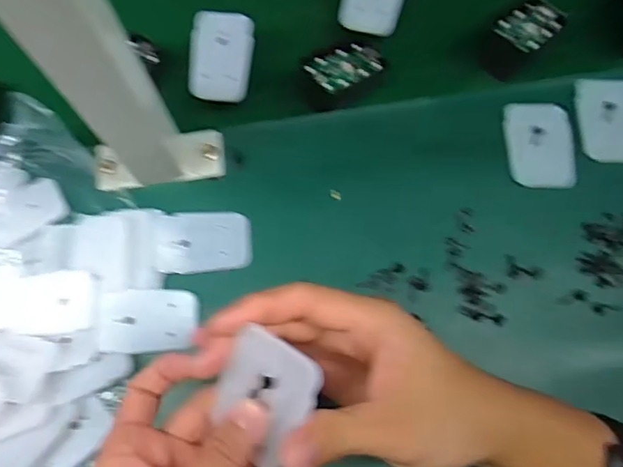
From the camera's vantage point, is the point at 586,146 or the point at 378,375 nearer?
the point at 378,375

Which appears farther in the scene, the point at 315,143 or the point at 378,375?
the point at 315,143

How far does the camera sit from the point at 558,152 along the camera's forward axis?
1.364 feet

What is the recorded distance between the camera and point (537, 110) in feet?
1.408

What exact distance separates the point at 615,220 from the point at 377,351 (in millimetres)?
265

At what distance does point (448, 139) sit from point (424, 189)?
0.047 meters

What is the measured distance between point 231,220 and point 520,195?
220 mm

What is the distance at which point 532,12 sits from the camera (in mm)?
442

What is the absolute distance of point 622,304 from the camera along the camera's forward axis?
1.269 ft

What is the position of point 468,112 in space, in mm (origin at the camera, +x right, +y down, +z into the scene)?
(125, -97, 430)

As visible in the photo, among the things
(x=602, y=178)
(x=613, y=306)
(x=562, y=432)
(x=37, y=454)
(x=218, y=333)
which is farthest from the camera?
(x=602, y=178)

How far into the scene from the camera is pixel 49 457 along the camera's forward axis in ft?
1.118

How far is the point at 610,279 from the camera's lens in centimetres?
38.7

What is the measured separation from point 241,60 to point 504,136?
21.9cm

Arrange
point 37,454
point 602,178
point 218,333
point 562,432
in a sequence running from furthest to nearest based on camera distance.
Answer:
point 602,178
point 37,454
point 562,432
point 218,333

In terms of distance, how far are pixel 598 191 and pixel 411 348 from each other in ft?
0.821

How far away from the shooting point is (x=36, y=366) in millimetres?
343

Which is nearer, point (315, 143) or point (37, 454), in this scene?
point (37, 454)

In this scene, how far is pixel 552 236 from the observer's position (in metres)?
0.397

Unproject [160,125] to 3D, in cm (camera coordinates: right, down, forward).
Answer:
(-11.7, -8.3, 40.2)

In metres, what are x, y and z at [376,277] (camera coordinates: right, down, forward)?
(0.048, 0.033, 0.392)

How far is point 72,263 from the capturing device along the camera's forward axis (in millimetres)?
381

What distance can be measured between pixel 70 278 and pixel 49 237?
4.1 centimetres
